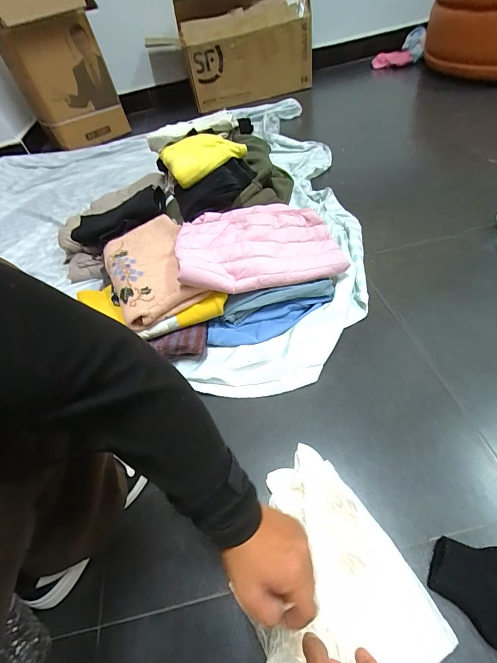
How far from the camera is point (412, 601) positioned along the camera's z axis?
0.37 m

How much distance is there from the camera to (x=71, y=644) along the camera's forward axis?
0.41m

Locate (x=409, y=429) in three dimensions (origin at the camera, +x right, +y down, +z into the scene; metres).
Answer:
(0.267, 0.162, 0.536)

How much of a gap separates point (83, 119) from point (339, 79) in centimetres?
164.4

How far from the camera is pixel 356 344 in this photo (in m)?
0.66

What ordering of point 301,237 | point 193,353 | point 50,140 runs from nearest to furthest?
1. point 193,353
2. point 301,237
3. point 50,140

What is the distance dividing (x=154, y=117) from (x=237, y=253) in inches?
74.59

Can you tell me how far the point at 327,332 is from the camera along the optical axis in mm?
666

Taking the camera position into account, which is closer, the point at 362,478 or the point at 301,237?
the point at 362,478

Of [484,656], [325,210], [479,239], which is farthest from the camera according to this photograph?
[325,210]

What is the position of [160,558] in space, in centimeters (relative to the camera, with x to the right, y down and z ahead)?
(-12.8, 32.9, 46.8)

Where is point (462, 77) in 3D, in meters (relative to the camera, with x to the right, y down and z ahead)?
(1.306, -1.552, 1.974)

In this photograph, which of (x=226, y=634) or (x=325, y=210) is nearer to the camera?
(x=226, y=634)

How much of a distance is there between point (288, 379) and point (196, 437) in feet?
1.22

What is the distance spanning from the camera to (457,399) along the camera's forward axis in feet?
1.85

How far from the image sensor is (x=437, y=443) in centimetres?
51.9

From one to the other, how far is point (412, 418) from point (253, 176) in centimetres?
65.2

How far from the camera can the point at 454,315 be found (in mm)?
694

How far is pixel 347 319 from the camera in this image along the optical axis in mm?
695

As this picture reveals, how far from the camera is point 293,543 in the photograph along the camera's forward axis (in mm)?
315

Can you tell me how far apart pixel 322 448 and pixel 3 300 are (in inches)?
19.37

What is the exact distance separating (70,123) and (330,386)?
2.12 m

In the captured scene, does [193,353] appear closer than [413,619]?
No
